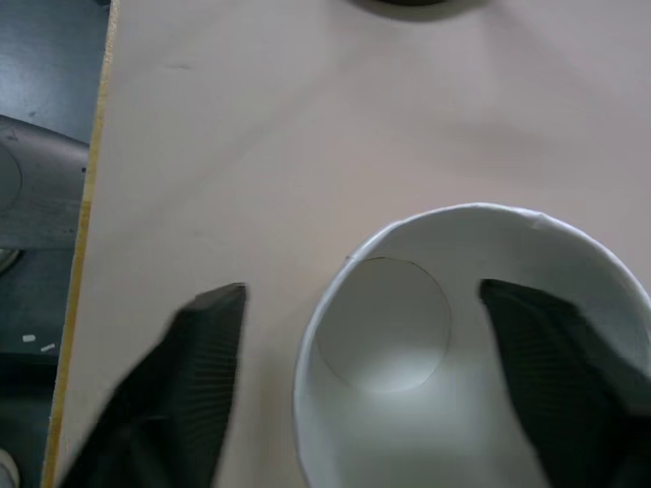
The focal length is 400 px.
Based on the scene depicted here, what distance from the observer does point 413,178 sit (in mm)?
163

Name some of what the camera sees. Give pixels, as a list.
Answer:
- cup (387, 325)

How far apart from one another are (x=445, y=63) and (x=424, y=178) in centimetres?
5.0

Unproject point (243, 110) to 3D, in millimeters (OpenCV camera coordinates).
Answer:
(-30, -53, 156)

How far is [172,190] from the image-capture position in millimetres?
152

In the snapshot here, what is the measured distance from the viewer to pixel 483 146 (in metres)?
0.167

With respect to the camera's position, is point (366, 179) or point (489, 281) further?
point (366, 179)

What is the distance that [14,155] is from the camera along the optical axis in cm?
25.4

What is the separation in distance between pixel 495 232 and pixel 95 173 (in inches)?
5.46

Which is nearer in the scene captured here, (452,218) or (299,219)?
(452,218)

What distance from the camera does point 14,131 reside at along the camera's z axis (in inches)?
10.02

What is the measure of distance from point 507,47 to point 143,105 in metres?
0.153

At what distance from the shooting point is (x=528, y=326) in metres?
0.082

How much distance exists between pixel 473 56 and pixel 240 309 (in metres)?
0.146

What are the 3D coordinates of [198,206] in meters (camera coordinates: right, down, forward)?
(-0.046, -0.014, 0.152)

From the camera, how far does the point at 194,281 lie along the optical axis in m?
0.150

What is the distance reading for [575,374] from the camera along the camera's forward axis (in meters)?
0.067

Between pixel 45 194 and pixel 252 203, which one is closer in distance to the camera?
pixel 252 203
